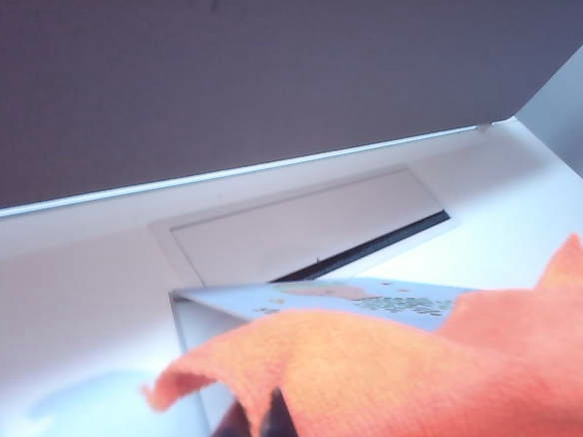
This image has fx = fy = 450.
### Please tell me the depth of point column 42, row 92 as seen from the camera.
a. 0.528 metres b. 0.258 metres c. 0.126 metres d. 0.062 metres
b. 0.258 metres

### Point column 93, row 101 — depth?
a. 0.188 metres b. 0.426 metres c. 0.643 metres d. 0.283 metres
d. 0.283 metres

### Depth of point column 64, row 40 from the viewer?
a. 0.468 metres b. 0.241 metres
b. 0.241 metres

